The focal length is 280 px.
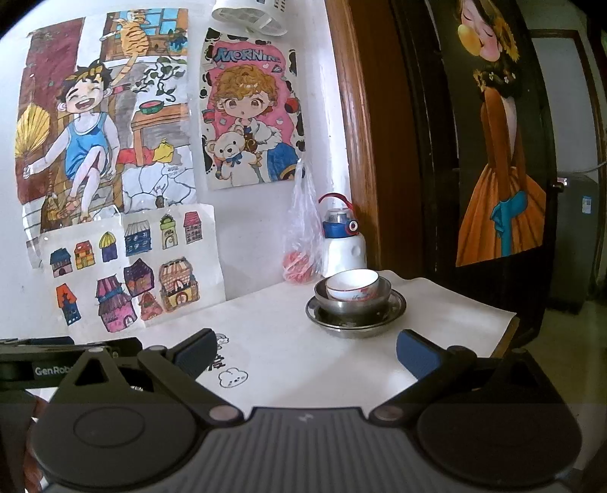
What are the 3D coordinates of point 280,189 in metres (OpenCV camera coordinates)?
(-0.061, -0.173, 0.640)

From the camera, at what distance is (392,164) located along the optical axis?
2.148 feet

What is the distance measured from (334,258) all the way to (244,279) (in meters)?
0.206

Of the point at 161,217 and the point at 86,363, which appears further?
the point at 161,217

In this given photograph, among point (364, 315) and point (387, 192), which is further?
point (387, 192)

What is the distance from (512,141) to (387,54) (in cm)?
59.3

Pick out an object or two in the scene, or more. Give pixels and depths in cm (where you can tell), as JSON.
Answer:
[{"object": "white water bottle", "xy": [343, 247]}, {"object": "white bowl", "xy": [353, 284], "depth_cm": 46.0}, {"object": "red fruit", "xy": [300, 262], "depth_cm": 62.3}]

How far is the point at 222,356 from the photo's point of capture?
1.300 ft

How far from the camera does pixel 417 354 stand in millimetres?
104

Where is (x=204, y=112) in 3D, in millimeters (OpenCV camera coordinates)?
(-210, -312, 493)

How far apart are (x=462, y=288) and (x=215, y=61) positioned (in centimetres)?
100.5

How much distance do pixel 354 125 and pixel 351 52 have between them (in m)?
0.199

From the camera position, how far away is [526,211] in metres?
0.868

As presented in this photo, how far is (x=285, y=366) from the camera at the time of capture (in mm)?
367

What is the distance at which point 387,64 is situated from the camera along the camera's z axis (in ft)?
1.941

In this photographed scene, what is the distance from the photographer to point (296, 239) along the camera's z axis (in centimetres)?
59.4

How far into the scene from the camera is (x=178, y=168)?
488mm

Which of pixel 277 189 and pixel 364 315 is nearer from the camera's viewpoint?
pixel 364 315
